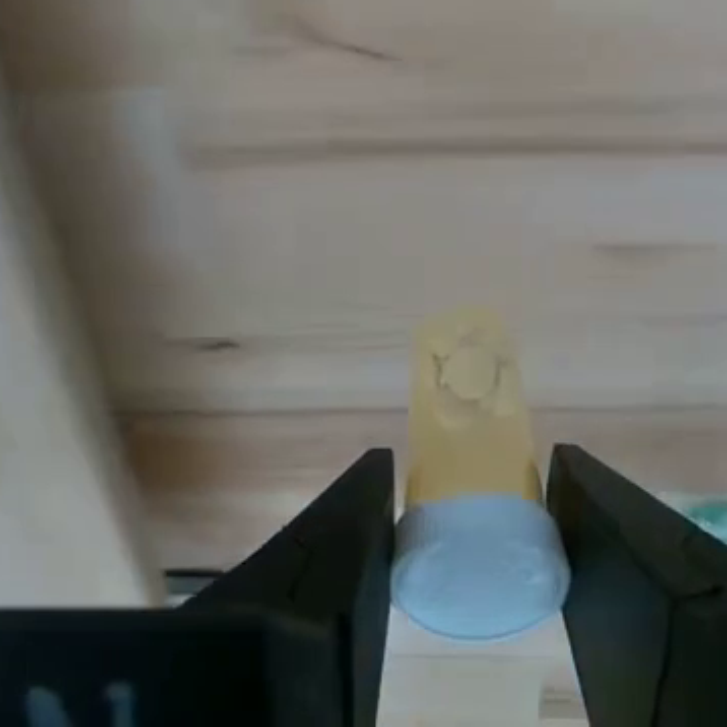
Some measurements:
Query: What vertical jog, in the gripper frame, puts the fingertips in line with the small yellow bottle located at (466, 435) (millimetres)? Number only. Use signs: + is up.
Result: 8
